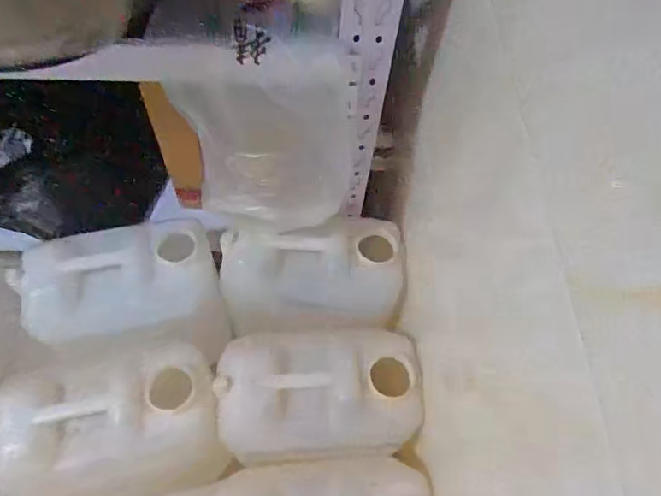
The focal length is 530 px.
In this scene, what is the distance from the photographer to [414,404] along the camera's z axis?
35.40 inches

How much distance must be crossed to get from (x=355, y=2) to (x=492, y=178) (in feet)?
1.18

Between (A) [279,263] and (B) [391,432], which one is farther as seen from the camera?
(A) [279,263]

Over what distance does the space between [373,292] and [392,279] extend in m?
0.05

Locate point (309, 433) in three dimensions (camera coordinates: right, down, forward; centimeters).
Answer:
(-3.7, 31.9, 90.9)

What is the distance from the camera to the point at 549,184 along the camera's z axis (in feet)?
2.63

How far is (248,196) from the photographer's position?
0.95m

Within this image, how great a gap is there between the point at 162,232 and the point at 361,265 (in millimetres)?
397

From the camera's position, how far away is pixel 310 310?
106.4 centimetres

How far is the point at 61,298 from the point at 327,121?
1.946ft

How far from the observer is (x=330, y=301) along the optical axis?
1062mm

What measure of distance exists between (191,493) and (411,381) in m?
0.41

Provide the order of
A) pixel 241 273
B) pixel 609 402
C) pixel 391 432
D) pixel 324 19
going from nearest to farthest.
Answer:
pixel 324 19 → pixel 609 402 → pixel 391 432 → pixel 241 273

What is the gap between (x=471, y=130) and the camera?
855mm

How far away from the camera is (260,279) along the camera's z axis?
3.382ft

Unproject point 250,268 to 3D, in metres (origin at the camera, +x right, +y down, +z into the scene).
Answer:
(-0.155, 0.039, 1.019)

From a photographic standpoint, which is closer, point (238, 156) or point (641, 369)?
point (641, 369)

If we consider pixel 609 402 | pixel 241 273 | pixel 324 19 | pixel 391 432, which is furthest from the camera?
pixel 241 273

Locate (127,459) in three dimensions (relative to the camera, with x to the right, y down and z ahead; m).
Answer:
(-0.351, 0.367, 0.913)

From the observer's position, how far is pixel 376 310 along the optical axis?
1.07 m

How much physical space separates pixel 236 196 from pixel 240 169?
0.06 meters

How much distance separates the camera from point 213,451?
0.89 metres

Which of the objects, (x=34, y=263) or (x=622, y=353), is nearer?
(x=622, y=353)
